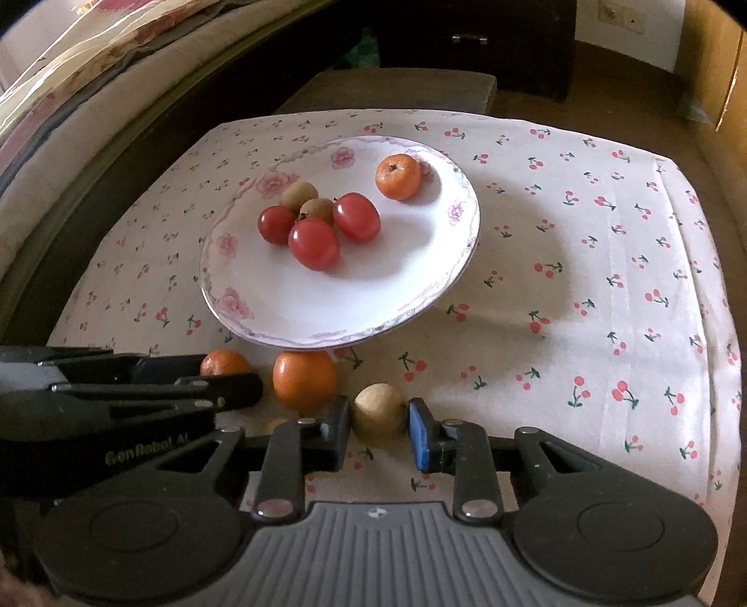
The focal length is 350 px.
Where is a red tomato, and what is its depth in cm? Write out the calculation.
Location: (356, 215)
Edges: (340, 230), (372, 204)
Apparent span = √((372 - 340)² + (230 - 204)²) = 41 px
Physical span ≈ 2.7 cm
Depth = focal length × physical span / apparent span = 350 × 2.7 / 41 = 23.0 cm
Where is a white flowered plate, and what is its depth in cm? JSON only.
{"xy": [257, 289], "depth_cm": 22.3}
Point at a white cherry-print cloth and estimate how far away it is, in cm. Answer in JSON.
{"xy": [584, 323], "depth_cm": 18.1}
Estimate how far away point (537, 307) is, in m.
0.19
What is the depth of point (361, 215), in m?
0.21
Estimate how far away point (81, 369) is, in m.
0.12
